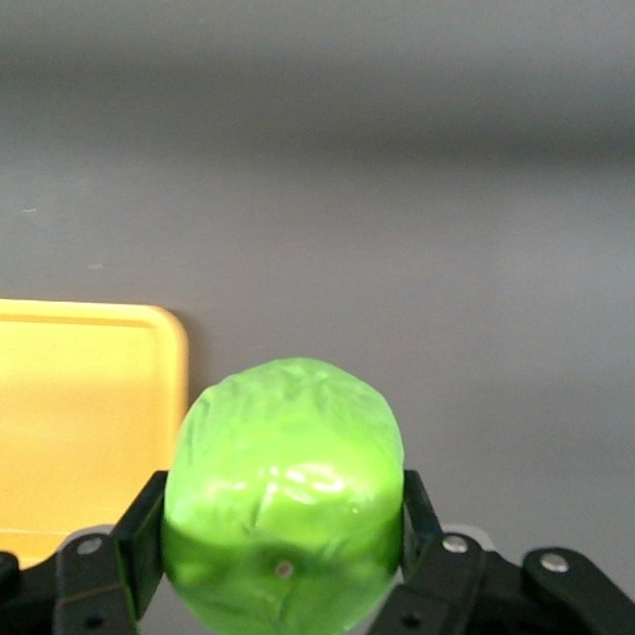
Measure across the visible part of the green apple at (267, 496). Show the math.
True size: about 6.5 cm
Edges: (166, 496), (401, 496)
Apparent size = 401 - 166 = 235 px
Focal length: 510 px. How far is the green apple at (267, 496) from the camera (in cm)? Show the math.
Distance from the camera = focal length * true size / apparent size = 510 * 6.5 / 235 = 14.1 cm
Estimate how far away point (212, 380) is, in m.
0.500
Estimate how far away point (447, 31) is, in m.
0.470
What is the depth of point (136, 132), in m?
0.480
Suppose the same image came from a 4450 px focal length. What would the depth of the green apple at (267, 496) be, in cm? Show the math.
Distance from the camera = focal length * true size / apparent size = 4450 * 6.5 / 235 = 123.1 cm
